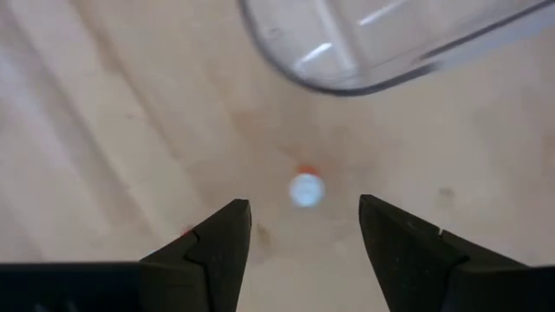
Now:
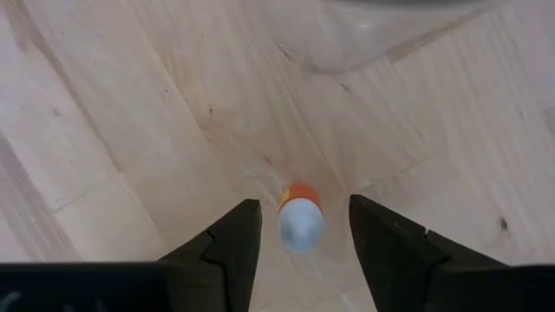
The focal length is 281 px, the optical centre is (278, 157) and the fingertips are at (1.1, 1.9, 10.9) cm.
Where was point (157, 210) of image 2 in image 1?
[202, 185]
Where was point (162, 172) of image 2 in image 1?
[207, 158]
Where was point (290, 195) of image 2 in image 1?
[299, 171]
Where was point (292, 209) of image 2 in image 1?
[301, 180]
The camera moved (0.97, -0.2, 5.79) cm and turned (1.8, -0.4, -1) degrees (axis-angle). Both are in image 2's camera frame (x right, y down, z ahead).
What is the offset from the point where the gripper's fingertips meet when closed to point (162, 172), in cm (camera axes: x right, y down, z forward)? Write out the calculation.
In image 1: (207, 158)
Lens distortion: small
Corrected for the turn = (207, 158) rotated by (-1.8, 0.4, 1) degrees = (209, 166)
Disparity in x = 209 - 162 = 47 px
Pixels from centre = 209 - 278 = -69 px
Depth = (focal length · move right - pixels from centre · move ahead) / disparity = (281 · 0.97 - (-69) · 5.79) / 47 = (272.57 - (-399.51)) / 47 = 672.08 / 47 = 14.3 cm
Right of the camera = (x - centre x) · depth / focal length = (162 - 278) · 14.3 / 281 = -5.9 cm
Down from the camera = (y - centre y) · depth / focal length = (172 - 157) · 14.3 / 281 = 0.8 cm
Offset = (right, down, depth) - fingertips = (-5.9, 0.8, 14.3) - (1.1, 1.9, 10.9) = (-7.0, -1.1, 3.4) cm
If I closed now, would that point be between the fingertips? no
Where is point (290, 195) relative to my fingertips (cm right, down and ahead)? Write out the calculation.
In image 1: (299, 171)
Lens distortion: small
Corrected for the turn = (299, 171) rotated by (-1.8, 0.4, 1) degrees = (301, 180)
Disparity in y = 180 - 195 = -15 px
Pixels from centre = 180 - 157 = 23 px
Depth = (focal length · move down - pixels from centre · move ahead) / disparity = (281 · (-0.2) - 23 · 5.79) / (-15) = (-56.2 - 133.17) / (-15) = -189.37 / (-15) = 12.6 cm
Right of the camera = (x - centre x) · depth / focal length = (290 - 278) · 12.6 / 281 = 0.5 cm
Down from the camera = (y - centre y) · depth / focal length = (195 - 157) · 12.6 / 281 = 1.7 cm
Offset = (right, down, depth) - fingertips = (0.5, 1.7, 12.6) - (1.1, 1.9, 10.9) = (-0.6, -0.2, 1.7) cm
If I closed now, would that point be between the fingertips? no
